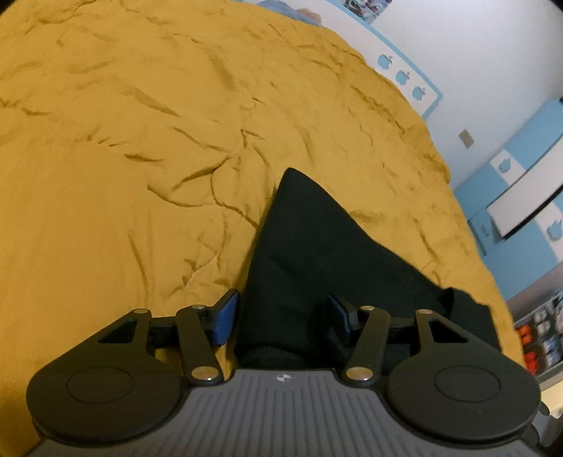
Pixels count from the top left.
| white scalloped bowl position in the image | White scalloped bowl not found |
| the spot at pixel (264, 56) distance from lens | 538 mm |
